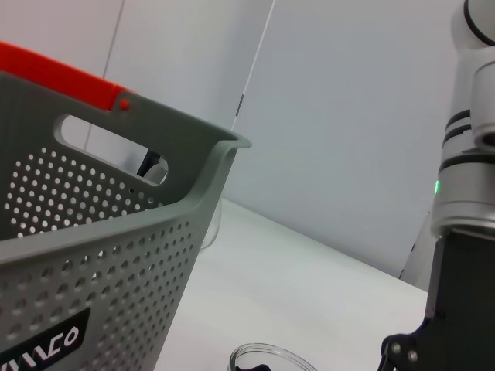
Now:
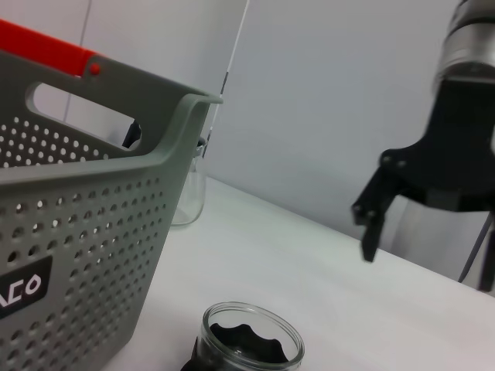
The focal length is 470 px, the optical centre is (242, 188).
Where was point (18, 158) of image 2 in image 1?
[44, 187]
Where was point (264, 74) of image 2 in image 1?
[280, 98]
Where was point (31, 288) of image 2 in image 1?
[69, 340]
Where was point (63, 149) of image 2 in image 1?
[89, 181]
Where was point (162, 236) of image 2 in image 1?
[187, 275]
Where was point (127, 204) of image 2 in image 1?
[159, 250]
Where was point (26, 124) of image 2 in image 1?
[54, 154]
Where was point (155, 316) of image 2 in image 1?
[174, 349]
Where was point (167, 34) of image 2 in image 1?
[187, 59]
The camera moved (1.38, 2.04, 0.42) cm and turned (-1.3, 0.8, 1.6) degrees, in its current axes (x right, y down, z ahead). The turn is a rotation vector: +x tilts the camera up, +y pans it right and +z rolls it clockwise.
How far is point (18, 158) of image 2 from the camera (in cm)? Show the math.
In image 1: (44, 187)
Lens distortion: small
With the camera's turn undone = (44, 187) rotated by (1.3, -0.8, -1.6) degrees = (36, 182)
Shift in y = 182 - 158 = 24 px
Pixels from centre = 182 - 188 = -6 px
Depth = (focal length · move down - pixels from centre · move ahead) / shift = (470 · 2.04 - (-6) · 0.42) / 24 = (958.8 - (-2.52)) / 24 = 961.32 / 24 = 40.1 cm
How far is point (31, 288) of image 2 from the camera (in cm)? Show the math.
In image 1: (69, 340)
Lens distortion: small
With the camera's turn undone = (69, 340) rotated by (1.3, -0.8, -1.6) degrees = (67, 334)
Shift in y = 334 - 288 = 46 px
Pixels from centre = 334 - 188 = 146 px
Depth = (focal length · move down - pixels from centre · move ahead) / shift = (470 · 2.04 - 146 · 0.42) / 46 = (958.8 - 61.32) / 46 = 897.48 / 46 = 19.5 cm
